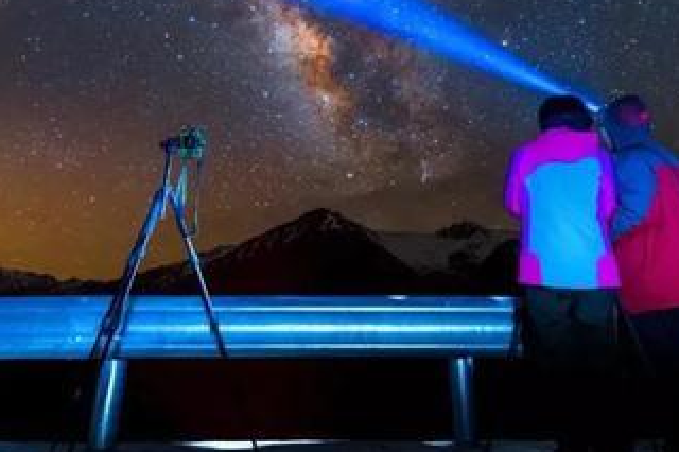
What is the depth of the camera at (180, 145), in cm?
422.7
